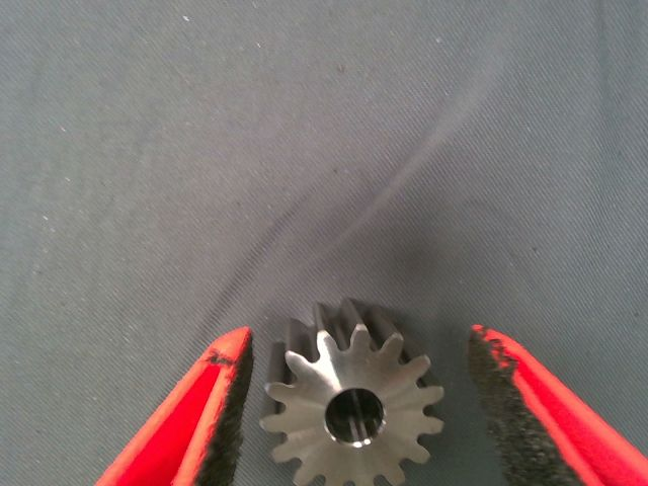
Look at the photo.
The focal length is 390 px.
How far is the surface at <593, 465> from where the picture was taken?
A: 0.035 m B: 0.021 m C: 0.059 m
C

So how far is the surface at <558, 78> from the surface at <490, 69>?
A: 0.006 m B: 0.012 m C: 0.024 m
C

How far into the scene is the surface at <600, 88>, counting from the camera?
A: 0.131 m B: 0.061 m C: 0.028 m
A

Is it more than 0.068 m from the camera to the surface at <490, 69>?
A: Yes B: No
A

